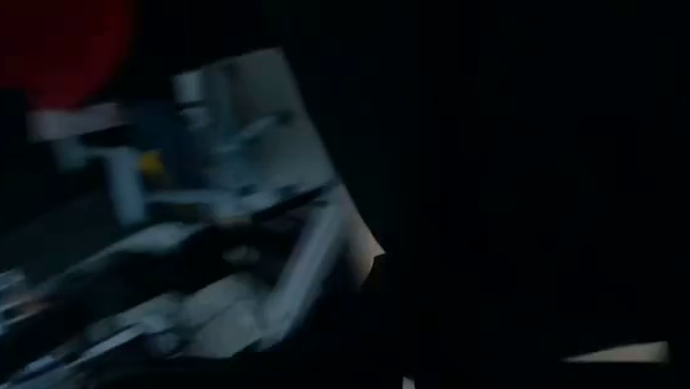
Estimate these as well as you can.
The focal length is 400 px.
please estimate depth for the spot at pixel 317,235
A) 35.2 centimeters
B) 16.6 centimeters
A
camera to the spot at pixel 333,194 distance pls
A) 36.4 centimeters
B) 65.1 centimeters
A
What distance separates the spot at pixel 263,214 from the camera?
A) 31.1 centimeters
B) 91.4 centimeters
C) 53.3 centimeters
C
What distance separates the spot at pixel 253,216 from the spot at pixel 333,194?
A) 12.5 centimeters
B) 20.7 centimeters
B
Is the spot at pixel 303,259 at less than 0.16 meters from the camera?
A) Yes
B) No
B
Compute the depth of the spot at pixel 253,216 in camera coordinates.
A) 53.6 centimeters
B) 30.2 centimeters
A
